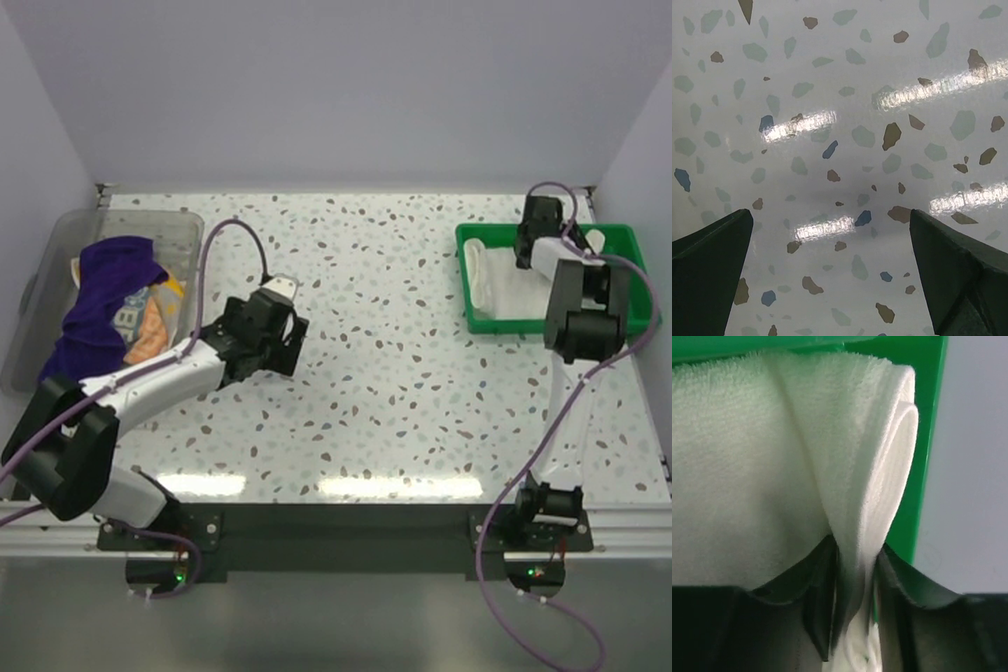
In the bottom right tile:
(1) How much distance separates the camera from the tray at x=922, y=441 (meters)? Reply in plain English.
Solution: From where the picture was taken, the tray at x=922, y=441 is about 0.172m away.
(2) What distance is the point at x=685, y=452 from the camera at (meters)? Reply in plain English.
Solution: The point at x=685, y=452 lies at roughly 0.088m from the camera.
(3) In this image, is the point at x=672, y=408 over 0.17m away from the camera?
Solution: Nope
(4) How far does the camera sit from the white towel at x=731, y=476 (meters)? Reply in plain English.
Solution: The range from the camera to the white towel at x=731, y=476 is 0.102m.
